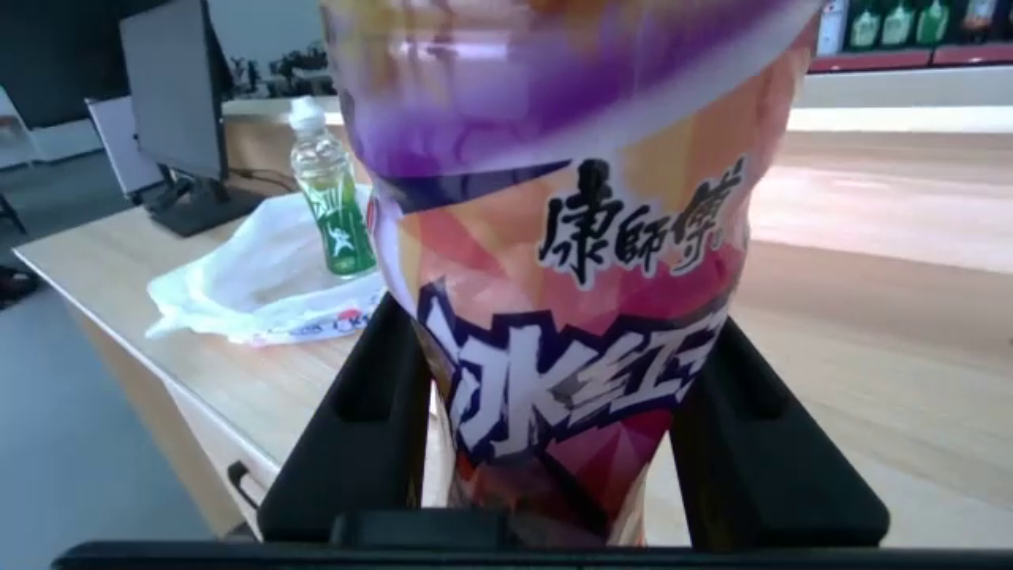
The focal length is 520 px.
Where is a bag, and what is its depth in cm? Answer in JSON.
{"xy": [255, 293], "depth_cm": 60.6}
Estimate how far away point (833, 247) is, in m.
0.49
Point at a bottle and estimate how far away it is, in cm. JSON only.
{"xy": [322, 165], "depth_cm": 58.6}
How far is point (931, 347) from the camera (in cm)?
36.1
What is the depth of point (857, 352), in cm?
36.9
